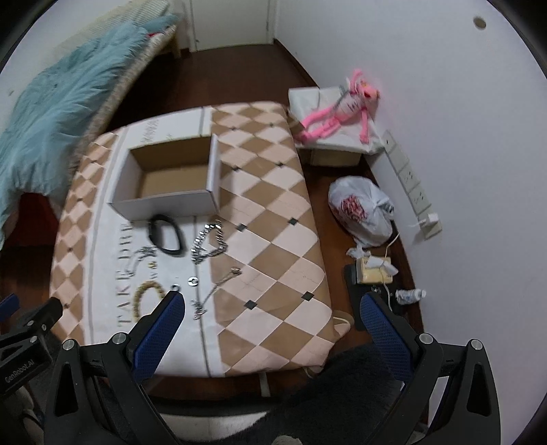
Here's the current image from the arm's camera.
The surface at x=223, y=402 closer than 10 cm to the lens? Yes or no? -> No
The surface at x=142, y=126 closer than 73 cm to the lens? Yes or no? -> Yes
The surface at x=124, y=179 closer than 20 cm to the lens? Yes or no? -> No
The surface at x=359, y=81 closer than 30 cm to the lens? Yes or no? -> No
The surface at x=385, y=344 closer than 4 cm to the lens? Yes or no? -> No
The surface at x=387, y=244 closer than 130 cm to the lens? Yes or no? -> Yes
